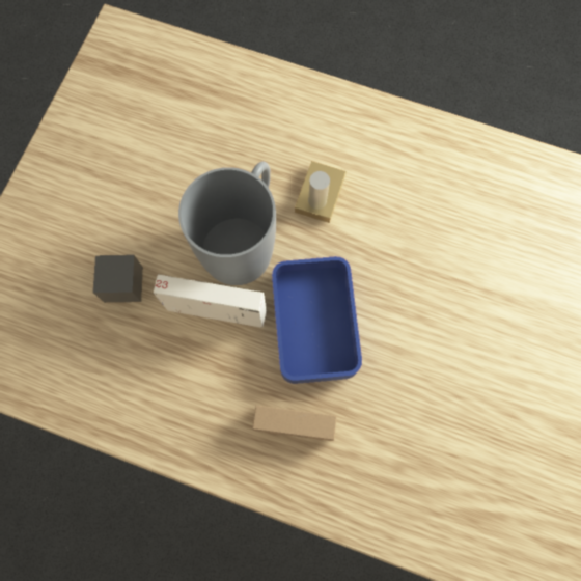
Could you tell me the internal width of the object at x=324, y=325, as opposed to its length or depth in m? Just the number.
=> 0.080
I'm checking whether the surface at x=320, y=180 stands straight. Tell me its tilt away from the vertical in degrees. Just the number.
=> 90
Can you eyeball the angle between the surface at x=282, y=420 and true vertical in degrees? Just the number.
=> 90
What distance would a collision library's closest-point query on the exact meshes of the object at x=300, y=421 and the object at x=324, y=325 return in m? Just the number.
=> 0.031
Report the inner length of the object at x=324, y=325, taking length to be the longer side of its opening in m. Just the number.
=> 0.125
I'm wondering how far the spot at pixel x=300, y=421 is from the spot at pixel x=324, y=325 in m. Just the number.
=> 0.115
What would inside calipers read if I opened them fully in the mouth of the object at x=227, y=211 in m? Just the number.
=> 0.091
